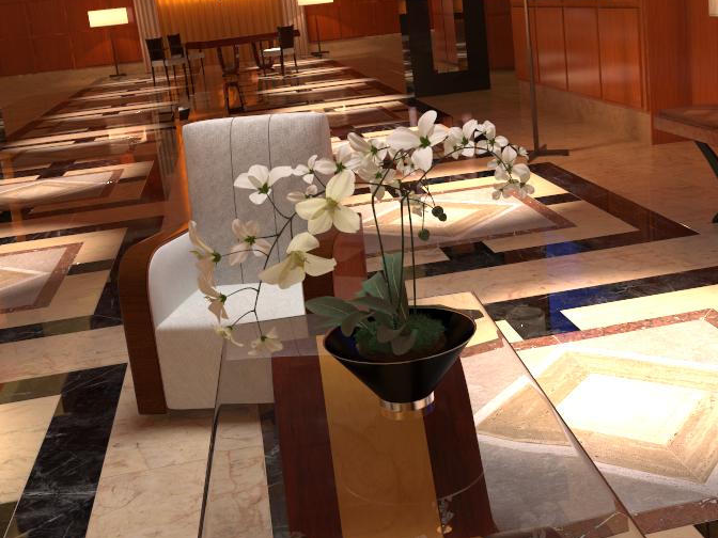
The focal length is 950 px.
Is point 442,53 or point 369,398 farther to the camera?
point 442,53

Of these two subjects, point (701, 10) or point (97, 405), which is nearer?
point (97, 405)

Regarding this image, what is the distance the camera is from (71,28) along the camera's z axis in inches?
854

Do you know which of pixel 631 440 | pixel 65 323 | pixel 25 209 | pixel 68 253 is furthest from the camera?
pixel 25 209

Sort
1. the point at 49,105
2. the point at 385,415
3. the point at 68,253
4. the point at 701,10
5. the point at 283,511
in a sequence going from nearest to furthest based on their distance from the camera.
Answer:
the point at 283,511 → the point at 385,415 → the point at 68,253 → the point at 701,10 → the point at 49,105

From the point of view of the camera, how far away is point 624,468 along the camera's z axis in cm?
268

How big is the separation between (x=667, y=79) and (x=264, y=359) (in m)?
5.46

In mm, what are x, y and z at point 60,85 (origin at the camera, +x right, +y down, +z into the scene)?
(-6443, -3969, 20574)

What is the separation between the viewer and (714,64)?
21.6 feet

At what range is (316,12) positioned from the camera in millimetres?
22365

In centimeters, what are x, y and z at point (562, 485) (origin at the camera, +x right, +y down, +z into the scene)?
(36, 38, 170)

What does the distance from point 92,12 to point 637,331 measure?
761 inches

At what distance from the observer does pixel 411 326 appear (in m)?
2.08

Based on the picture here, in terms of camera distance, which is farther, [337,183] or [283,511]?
[337,183]

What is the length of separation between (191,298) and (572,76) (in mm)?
5872

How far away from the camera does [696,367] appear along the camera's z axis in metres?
3.25

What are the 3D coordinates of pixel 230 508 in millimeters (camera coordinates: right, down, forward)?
(-231, 432, 1774)

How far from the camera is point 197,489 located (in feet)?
9.44

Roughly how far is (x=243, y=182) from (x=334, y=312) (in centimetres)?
35

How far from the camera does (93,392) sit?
3694mm

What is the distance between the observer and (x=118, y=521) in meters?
2.76

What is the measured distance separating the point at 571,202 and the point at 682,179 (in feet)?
2.70

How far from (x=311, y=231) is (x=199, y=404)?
1.52 m
